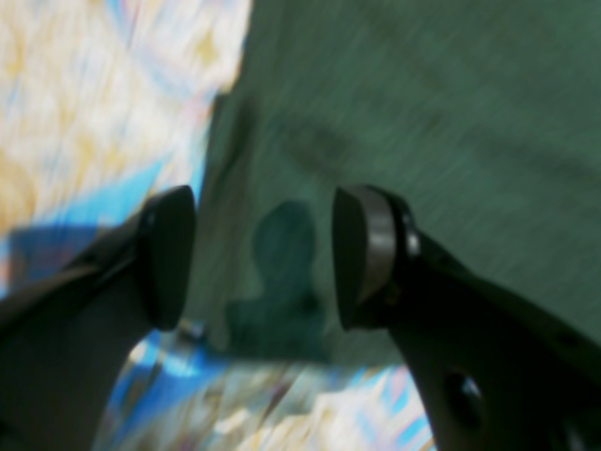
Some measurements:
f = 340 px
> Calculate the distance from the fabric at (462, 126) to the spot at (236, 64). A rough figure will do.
11 cm
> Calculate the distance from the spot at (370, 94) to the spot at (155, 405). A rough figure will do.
16 cm
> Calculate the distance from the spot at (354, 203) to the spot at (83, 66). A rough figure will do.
12 cm
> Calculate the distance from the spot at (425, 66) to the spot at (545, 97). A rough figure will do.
7 cm
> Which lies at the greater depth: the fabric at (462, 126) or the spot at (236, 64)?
the fabric at (462, 126)
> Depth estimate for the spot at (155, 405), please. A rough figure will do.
13 cm
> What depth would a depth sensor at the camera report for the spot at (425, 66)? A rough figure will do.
17 cm
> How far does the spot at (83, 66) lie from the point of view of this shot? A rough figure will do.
13 cm
